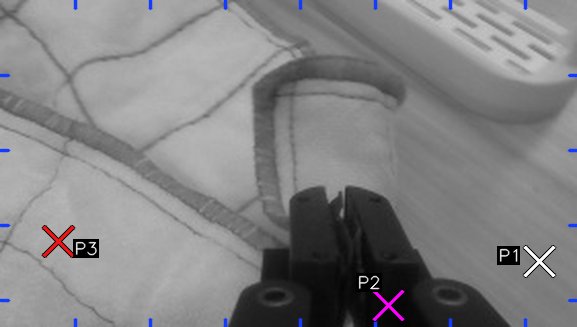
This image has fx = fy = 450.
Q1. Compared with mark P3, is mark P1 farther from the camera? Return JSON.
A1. {"answer": true}

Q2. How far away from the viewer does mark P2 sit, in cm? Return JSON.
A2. {"answer_cm": 7.4}

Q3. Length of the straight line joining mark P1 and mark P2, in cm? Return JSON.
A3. {"answer_cm": 12.4}

